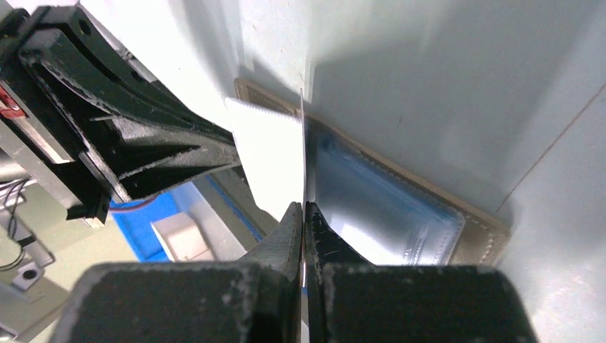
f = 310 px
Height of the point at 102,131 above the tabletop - 3 inches.
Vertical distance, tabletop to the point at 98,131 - 3 inches.
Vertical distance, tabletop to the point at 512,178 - 0 inches.
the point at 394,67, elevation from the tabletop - 0 inches.
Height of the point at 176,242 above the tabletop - 2 inches.
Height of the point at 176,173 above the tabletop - 2 inches.
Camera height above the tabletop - 3 inches.
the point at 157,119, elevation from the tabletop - 2 inches.
